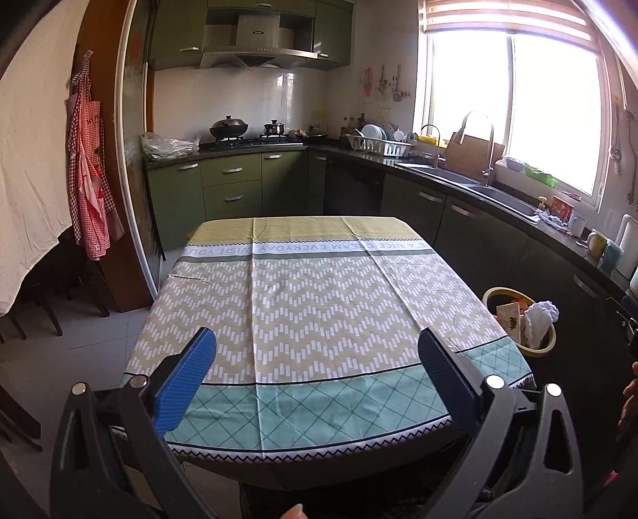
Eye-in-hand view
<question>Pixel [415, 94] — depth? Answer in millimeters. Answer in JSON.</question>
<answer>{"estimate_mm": 1397}</answer>
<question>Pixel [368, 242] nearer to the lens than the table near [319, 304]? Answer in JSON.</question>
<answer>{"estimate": false}</answer>
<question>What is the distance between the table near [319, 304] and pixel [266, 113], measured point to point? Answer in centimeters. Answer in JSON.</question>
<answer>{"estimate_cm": 224.0}</answer>
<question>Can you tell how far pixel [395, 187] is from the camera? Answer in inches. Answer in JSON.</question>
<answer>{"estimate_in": 46.0}</answer>
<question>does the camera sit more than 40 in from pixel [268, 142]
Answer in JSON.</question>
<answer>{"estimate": true}</answer>
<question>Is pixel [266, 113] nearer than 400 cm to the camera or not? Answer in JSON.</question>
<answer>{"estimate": true}</answer>
